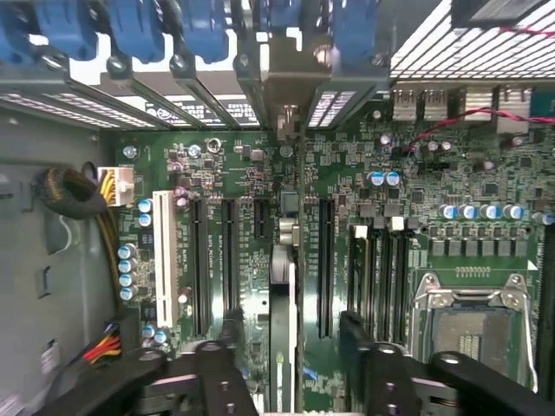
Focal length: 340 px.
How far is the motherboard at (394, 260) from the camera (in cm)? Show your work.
Actual size ≈ 27.1 cm
Endpoints: (121, 277), (543, 251)
Size in pixels = sqrt((543 - 121)^2 + (277 - 251)^2) = 423 px
Depth = focal length * actual size / size in pixels = 340 * 27.1 / 423 = 21.8 cm
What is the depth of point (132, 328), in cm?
21.6
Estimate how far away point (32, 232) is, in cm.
15.9
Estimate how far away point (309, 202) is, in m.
0.22
